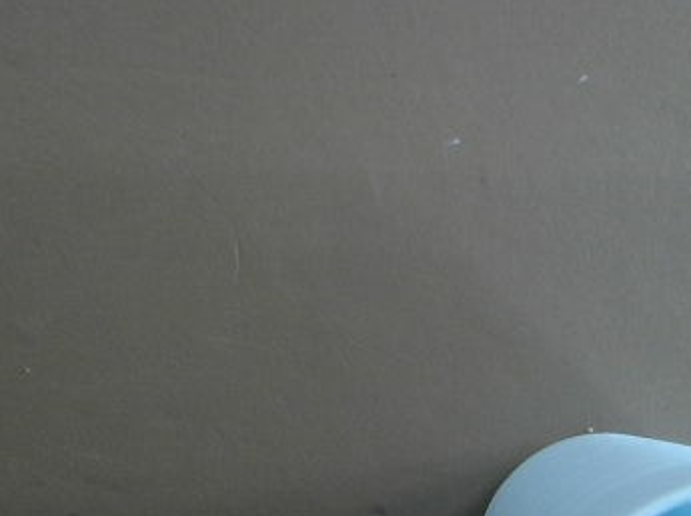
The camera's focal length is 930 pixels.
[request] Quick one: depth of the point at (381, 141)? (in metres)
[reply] 0.213 m.
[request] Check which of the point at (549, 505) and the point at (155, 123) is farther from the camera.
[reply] The point at (155, 123).
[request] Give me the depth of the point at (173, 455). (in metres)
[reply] 0.211 m.
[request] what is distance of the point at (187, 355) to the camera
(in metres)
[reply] 0.211 m.
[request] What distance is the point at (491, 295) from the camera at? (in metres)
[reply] 0.213 m.
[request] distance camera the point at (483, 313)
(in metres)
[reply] 0.213 m.
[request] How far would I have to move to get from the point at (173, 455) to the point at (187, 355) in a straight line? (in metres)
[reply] 0.022 m.
